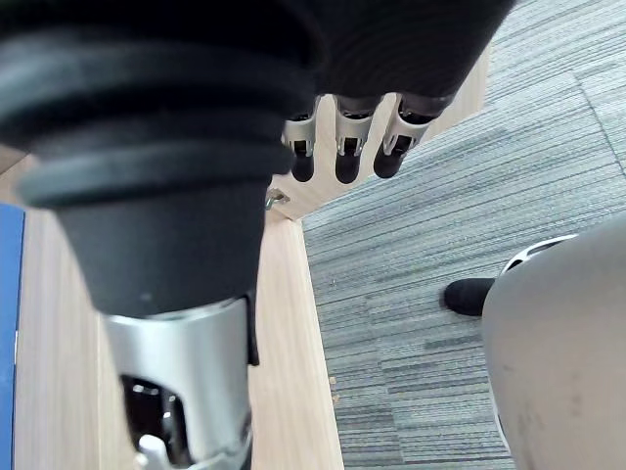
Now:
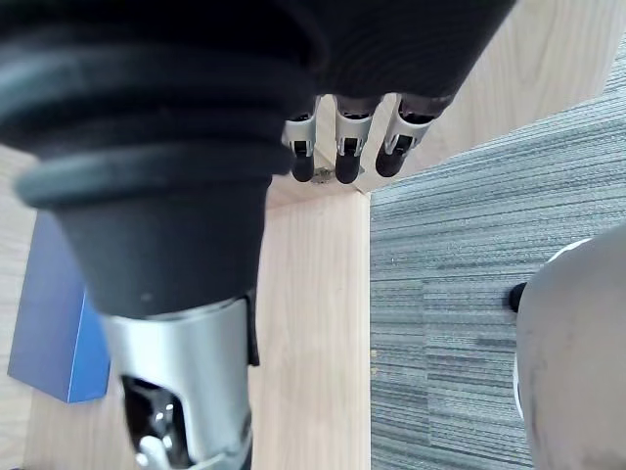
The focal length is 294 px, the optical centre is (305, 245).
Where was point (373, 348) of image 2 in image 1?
[331, 375]
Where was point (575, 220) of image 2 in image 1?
[484, 219]
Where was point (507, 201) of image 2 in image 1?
[424, 210]
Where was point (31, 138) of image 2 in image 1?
on the gripper
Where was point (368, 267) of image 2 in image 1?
[311, 293]
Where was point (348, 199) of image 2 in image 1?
[280, 228]
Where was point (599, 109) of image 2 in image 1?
[482, 120]
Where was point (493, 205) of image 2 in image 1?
[413, 215]
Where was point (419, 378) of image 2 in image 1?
[380, 395]
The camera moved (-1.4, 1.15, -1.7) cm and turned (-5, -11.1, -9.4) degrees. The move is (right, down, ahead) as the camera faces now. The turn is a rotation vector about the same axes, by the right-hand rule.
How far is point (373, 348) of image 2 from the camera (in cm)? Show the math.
Match in image 1: (331, 375)
Lens distortion: small
Corrected for the turn = (331, 375) rotated by (5, 11.1, 9.4) degrees = (368, 356)
Disparity in y = 356 - 348 = 8 px, too small to triangulate
Depth ≈ 65.0 cm
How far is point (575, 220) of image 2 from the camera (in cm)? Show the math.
Match in image 1: (484, 219)
Lens distortion: small
Corrected for the turn = (484, 219) rotated by (5, 11.1, 9.4) degrees = (580, 227)
Disparity in y = 227 - 220 = 7 px, too small to triangulate
Depth ≈ 50.7 cm
